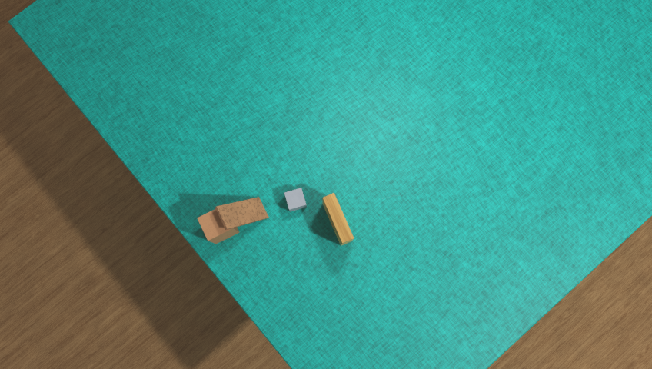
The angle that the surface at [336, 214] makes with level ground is 0 deg.
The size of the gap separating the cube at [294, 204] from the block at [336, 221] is 31 millimetres.
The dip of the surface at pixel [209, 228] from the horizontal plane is 0 deg.
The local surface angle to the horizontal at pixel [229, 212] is 55 deg.
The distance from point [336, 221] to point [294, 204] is 98 millimetres.
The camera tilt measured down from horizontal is 80 deg.
